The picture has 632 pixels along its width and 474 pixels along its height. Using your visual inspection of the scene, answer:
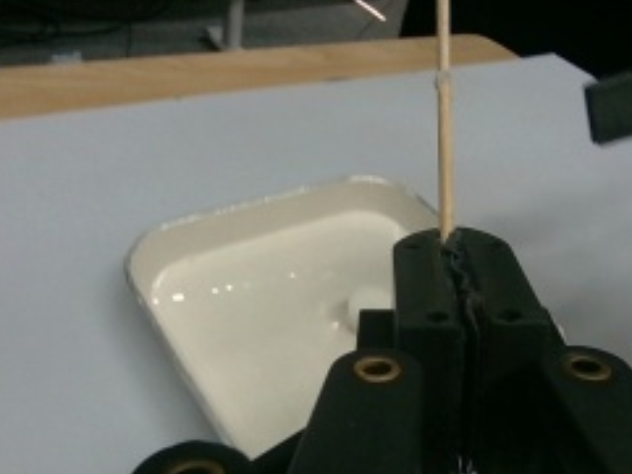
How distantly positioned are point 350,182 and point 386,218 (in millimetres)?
28

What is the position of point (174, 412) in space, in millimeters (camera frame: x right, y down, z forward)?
(-49, 62, 206)

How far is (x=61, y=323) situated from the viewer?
229mm

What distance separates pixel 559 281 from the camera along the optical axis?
0.962ft

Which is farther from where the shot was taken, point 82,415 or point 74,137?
point 74,137

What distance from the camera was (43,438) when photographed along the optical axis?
194 millimetres

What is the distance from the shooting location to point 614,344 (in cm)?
26.3

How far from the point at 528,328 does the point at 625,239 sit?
31.1 centimetres

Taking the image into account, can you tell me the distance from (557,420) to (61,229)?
0.25 m

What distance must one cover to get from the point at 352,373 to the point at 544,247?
27.6 centimetres

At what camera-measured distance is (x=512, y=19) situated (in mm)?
993

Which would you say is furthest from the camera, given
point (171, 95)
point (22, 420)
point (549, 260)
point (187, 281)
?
point (171, 95)

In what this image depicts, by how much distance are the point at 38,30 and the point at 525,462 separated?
6.288 ft

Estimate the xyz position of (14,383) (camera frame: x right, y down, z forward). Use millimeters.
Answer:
(-102, 51, 207)

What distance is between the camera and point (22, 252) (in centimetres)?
25.4

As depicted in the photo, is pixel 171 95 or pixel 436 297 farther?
pixel 171 95

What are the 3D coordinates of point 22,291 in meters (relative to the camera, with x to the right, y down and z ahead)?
(-0.114, 0.022, 0.238)

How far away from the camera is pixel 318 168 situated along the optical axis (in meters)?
0.34

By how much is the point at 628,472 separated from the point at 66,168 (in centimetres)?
29.9

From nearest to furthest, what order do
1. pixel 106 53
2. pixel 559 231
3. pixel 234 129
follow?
pixel 559 231 → pixel 234 129 → pixel 106 53

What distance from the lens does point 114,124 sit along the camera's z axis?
33.7 cm

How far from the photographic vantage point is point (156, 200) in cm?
29.3

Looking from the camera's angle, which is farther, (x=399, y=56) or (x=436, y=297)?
(x=399, y=56)
